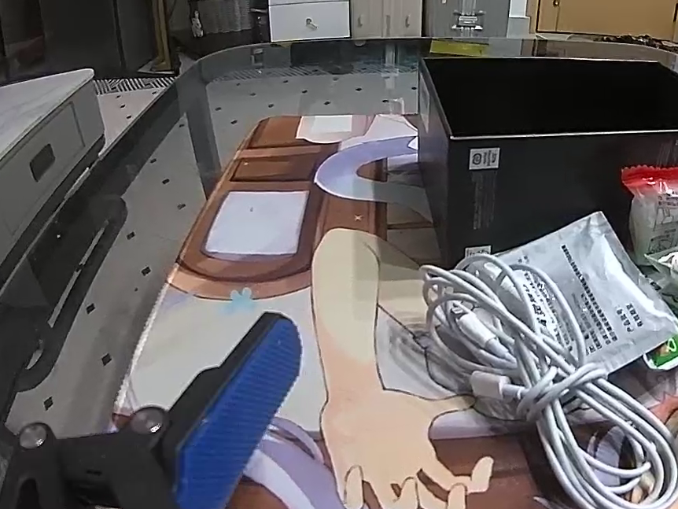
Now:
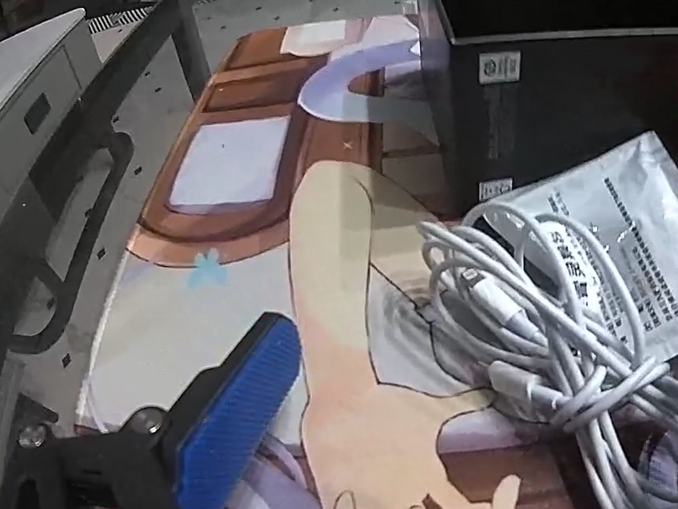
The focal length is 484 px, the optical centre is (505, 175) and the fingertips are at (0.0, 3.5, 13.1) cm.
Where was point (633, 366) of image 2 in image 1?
[578, 369]
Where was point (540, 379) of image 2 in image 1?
[510, 381]
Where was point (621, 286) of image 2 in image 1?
[573, 322]
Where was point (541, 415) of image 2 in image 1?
[510, 413]
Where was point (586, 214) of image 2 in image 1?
[547, 271]
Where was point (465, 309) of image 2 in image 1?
[452, 337]
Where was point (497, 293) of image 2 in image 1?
[477, 324]
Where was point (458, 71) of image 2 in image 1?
[454, 160]
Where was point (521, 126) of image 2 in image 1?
[499, 204]
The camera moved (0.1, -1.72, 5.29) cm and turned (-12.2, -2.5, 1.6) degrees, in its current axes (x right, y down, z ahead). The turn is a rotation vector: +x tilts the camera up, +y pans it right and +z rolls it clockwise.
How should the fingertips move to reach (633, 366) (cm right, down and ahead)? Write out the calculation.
Match in image 1: (578, 369)
Lens distortion: noticeable, but triangulation still works here
Without the rotation = (578, 369) rotated by (12.2, 2.5, -1.6) degrees = (599, 256)
Parallax in y = 256 − 366 = -110 px
Pixels from centre = 256 − 175 = 81 px
Depth = (focal length × move down − pixels from centre × move ahead) ÷ parallax = (484 × (-1.72) − 81 × 5.29) ÷ (-110) = (-832.48 − 428.49) ÷ (-110) = -1260.97 ÷ (-110) = 11.5 cm
Right of the camera ≈ 3.3 cm
Down from the camera ≈ 4.9 cm
From the fingertips = (right, down, depth) − fingertips = (3.3, 4.9, 11.5) − (0.0, 3.5, 13.1) = (3.3, 1.4, -1.6) cm
Would the fingertips close on that exact spot? maybe
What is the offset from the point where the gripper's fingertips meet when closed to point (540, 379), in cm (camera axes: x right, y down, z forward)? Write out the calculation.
Match in image 1: (510, 381)
Lens distortion: noticeable, but triangulation still works here
Without the rotation = (510, 381) rotated by (12.2, 2.5, -1.6) degrees = (534, 268)
Parallax in y = 268 − 379 = -111 px
Pixels from centre = 268 − 175 = 93 px
Depth = (focal length × move down − pixels from centre × move ahead) ÷ parallax = (484 × (-1.72) − 93 × 5.29) ÷ (-111) = (-832.48 − 491.97) ÷ (-111) = -1324.45 ÷ (-111) = 11.9 cm
Right of the camera ≈ 0.9 cm
Down from the camera ≈ 5.3 cm
From the fingertips = (right, down, depth) − fingertips = (0.9, 5.3, 11.9) − (0.0, 3.5, 13.1) = (0.9, 1.8, -1.2) cm
Would the fingertips close on that exact spot? maybe
